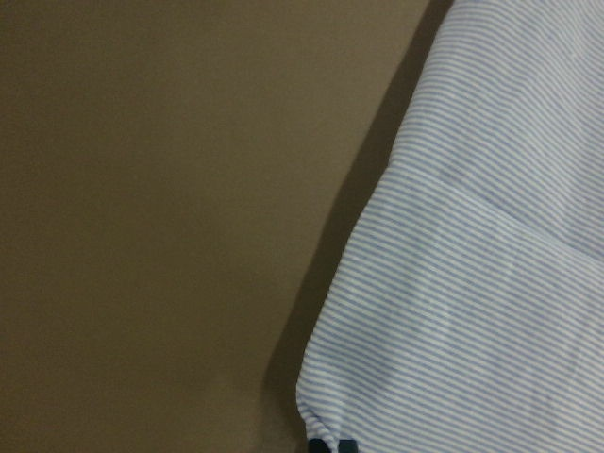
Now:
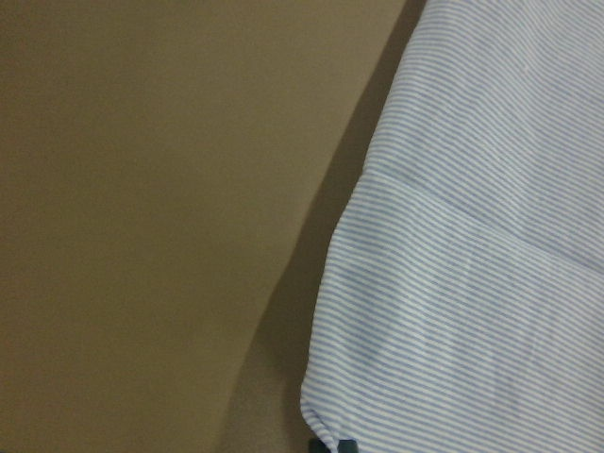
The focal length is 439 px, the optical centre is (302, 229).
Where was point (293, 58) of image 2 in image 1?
[309, 54]
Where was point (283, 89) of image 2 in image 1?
[300, 89]
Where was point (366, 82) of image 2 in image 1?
[393, 78]
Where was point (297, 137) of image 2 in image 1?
[317, 142]
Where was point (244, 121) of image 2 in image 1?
[257, 126]
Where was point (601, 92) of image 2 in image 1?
out of view
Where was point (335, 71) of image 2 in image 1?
[357, 67]
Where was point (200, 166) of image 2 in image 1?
[209, 178]
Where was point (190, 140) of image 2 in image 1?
[197, 149]
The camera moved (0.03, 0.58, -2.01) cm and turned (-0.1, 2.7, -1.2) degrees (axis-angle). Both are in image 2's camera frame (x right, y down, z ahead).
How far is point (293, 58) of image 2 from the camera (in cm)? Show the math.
In image 1: (309, 54)
Lens distortion: small
With the camera's turn undone = (309, 54) rotated by (0.1, -2.7, 1.2) degrees = (292, 53)
Shift in y = 53 - 58 = -5 px, too small to triangulate
Estimated depth ≈ 19.0 cm
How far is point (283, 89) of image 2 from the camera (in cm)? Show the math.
In image 1: (300, 89)
Lens distortion: small
With the camera's turn undone = (300, 89) rotated by (0.1, -2.7, 1.2) degrees = (282, 88)
Shift in x = 282 - 283 = -1 px, too small to triangulate
Estimated depth ≈ 18.8 cm
